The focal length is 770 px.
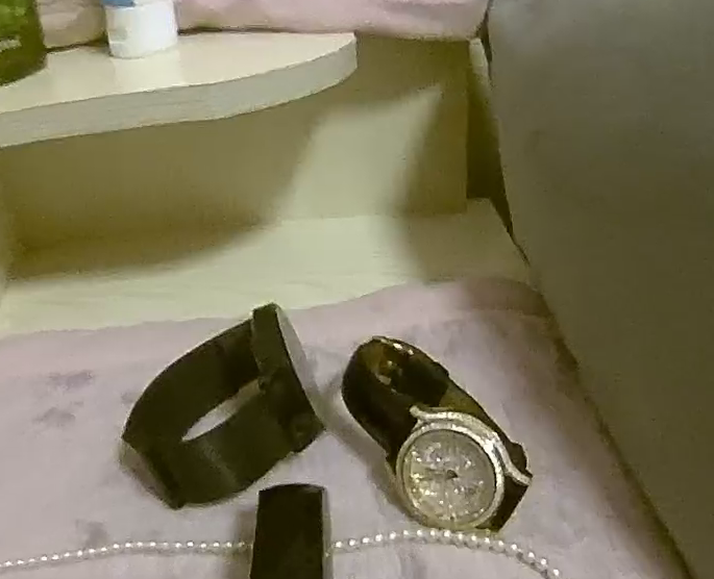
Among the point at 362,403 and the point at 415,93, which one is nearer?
the point at 362,403

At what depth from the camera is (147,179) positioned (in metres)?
0.365

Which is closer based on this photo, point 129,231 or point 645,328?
point 645,328

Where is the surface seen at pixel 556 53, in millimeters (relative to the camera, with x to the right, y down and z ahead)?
(69, -83, 258)

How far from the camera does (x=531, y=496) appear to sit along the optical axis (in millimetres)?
218

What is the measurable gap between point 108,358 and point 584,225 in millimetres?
175

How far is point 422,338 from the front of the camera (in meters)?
0.280

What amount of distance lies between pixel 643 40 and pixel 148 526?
0.203 meters

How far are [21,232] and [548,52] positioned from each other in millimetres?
259

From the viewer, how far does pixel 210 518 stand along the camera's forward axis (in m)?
0.215

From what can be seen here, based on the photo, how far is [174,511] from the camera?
217mm

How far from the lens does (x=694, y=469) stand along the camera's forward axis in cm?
18.7

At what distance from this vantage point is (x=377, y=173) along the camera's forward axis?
1.241 ft

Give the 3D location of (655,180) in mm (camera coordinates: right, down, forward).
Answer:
(82, -32, 203)

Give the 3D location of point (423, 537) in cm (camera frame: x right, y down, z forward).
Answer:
(1.9, 6.7, 20.6)

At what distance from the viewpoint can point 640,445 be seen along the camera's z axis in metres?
0.213

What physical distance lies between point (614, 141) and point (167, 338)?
17.5 centimetres

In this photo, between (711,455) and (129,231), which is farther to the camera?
(129,231)

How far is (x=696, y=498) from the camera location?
186 millimetres

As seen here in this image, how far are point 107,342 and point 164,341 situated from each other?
0.88 inches

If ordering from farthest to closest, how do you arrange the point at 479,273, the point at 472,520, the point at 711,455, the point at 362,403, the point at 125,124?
the point at 479,273, the point at 125,124, the point at 362,403, the point at 472,520, the point at 711,455

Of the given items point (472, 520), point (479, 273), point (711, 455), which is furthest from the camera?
point (479, 273)

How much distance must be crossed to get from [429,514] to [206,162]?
0.220 metres
